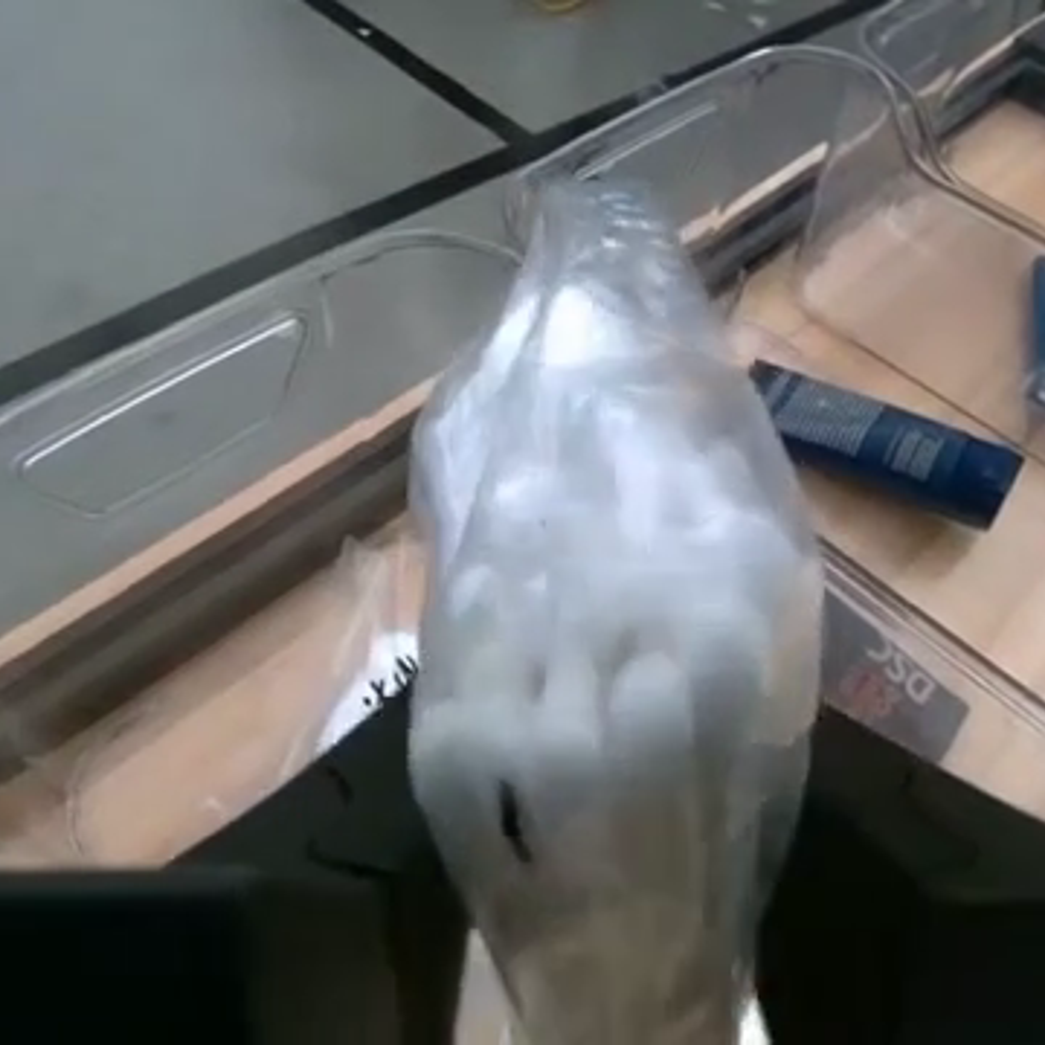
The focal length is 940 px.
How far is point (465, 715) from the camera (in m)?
0.07
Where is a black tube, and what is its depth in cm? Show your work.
Location: (883, 439)
Opposite edges: (862, 484), (890, 405)
Size in pixels = √((890 − 862)² + (484 − 405)²) = 84 px
Real size ≈ 2.9 cm
Distance from the camera = focal length × real size / size in pixels = 940 × 2.9 / 84 = 32.5 cm
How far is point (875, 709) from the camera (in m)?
0.28
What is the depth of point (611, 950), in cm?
7.2
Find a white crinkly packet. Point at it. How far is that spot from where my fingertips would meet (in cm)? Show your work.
Where the fingertips would meet: pixel (593, 695), depth ≈ 11.0 cm
White crinkly packet: pixel (608, 582), depth ≈ 6.8 cm
Forward = object depth − fingertip depth = 6.8 − 11.0 = -4.2 cm
Right of the fingertips ≈ -0.3 cm
Down from the fingertips ≈ -1.5 cm
Straight-line distance = √(forward² + right² + down²) = √((-4.2)² + (-0.3)² + (-1.5)²) = 4.5 cm
